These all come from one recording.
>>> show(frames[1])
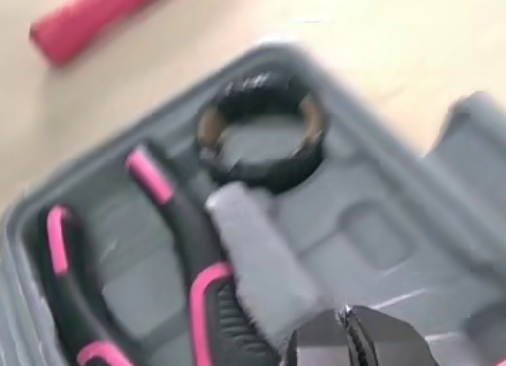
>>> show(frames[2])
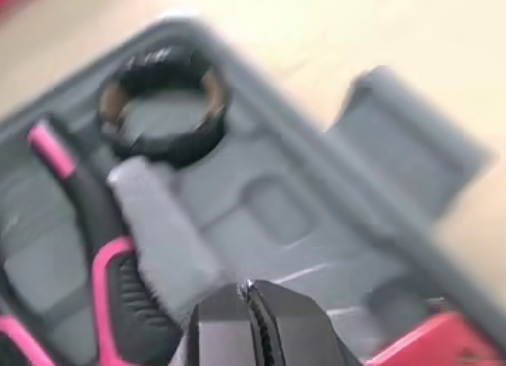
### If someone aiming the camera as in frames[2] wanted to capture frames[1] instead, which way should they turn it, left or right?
left

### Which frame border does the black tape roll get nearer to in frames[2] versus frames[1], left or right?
left

